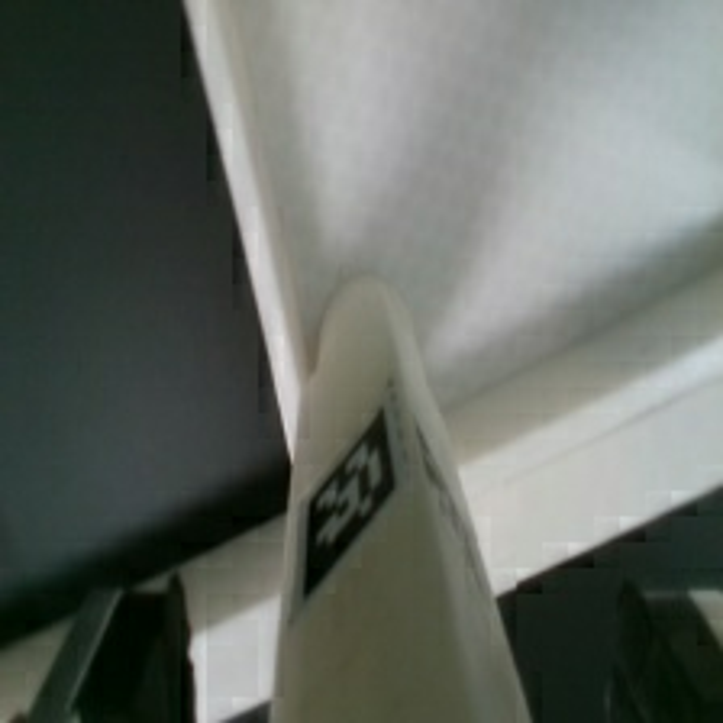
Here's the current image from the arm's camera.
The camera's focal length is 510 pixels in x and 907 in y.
pixel 98,459 depth estimate: 7 in.
pixel 195,382 depth estimate: 7 in.
pixel 505,143 depth estimate: 7 in.
pixel 72,127 depth estimate: 6 in.
